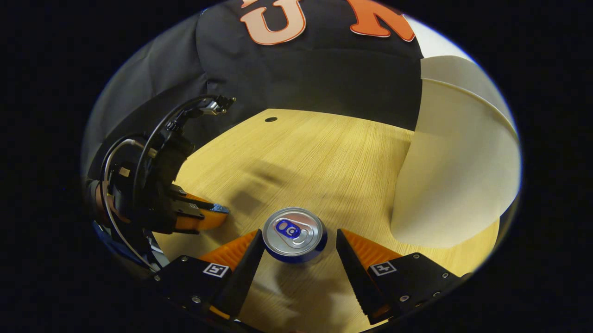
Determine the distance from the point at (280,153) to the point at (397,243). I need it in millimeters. The distance is about 366mm.
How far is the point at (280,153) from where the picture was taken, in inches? The point at (280,153) sits about 15.9in away.
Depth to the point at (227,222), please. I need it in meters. Maybe 0.254m.
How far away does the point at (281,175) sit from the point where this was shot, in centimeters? It's roughly 34.0cm from the lens.
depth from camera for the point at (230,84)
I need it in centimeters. 58.3cm.
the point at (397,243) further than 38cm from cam no
